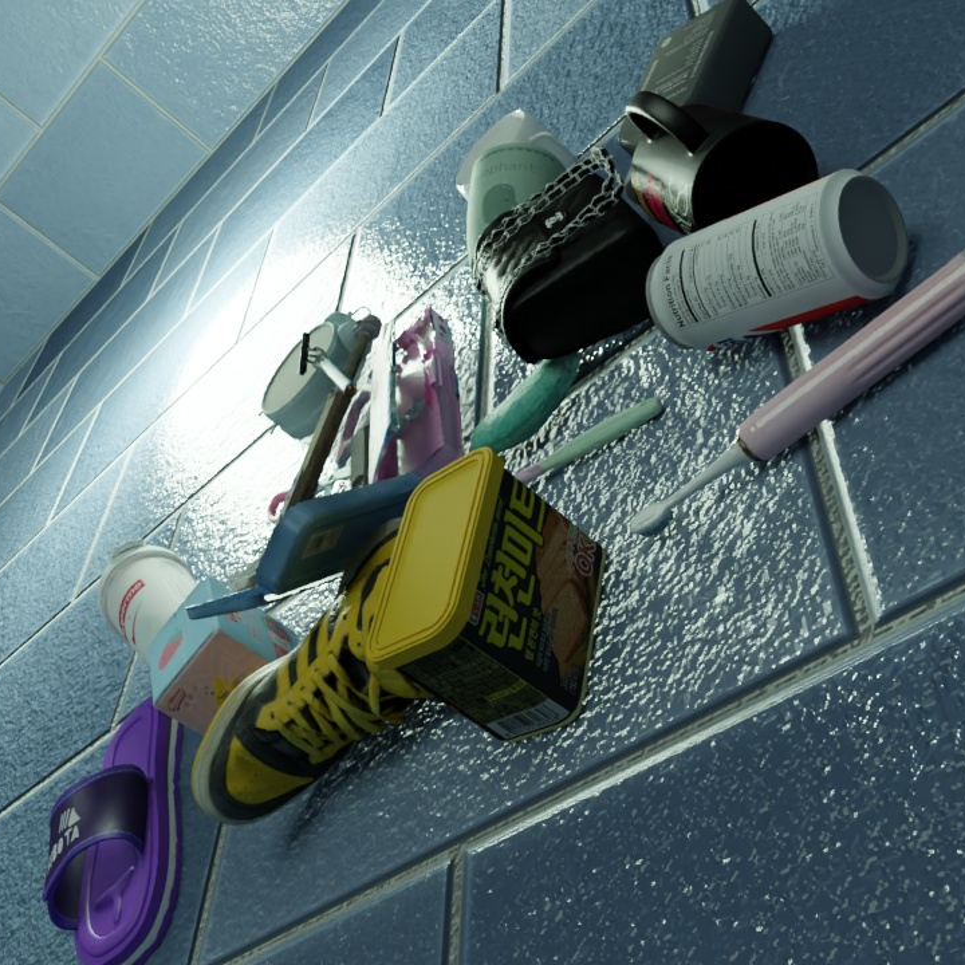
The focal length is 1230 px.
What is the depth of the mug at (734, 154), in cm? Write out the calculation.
Opposite edges: (626, 119), (817, 165)
Actual size across the view ≈ 12.4 cm
Apparent size = √((817 - 626)² + (165 - 119)²) = 196 px
Depth = focal length × actual size / apparent size = 1230 × 12.4 / 196 = 77.8 cm
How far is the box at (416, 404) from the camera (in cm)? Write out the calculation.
Opposite edges: (430, 308), (402, 474)
Actual size across the view ≈ 13.9 cm
Apparent size = √((430 - 402)² + (474 - 308)²) = 168 px
Depth = focal length × actual size / apparent size = 1230 × 13.9 / 168 = 101.8 cm
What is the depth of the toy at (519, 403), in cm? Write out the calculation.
Opposite edges: (480, 447), (576, 353)
Actual size across the view ≈ 9.6 cm
Apparent size = √((576 - 480)² + (447 - 353)²) = 134 px
Depth = focal length × actual size / apparent size = 1230 × 9.6 / 134 = 88.1 cm
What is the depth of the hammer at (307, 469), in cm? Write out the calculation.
Opposite edges: (360, 316), (251, 586)
Actual size across the view ≈ 26.1 cm
Apparent size = √((360 - 251)² + (586 - 316)²) = 291 px
Depth = focal length × actual size / apparent size = 1230 × 26.1 / 291 = 110.3 cm
